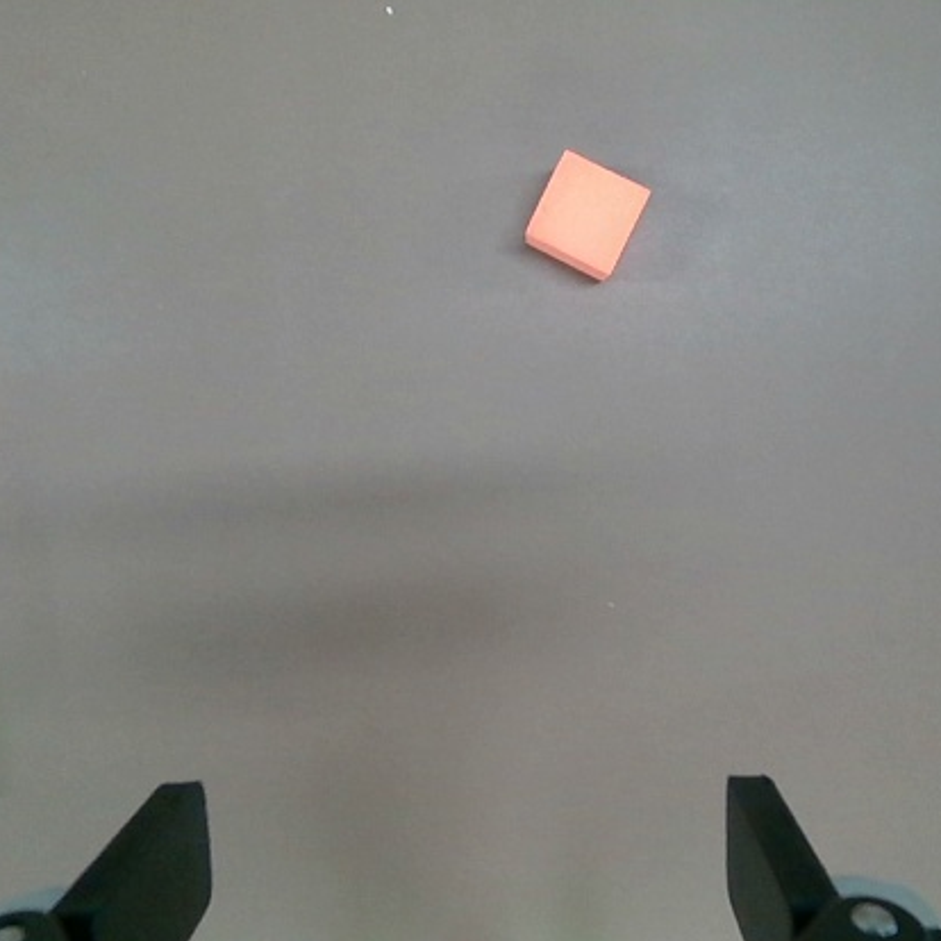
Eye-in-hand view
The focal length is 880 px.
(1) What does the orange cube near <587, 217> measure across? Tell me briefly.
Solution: 0.063 m wide.
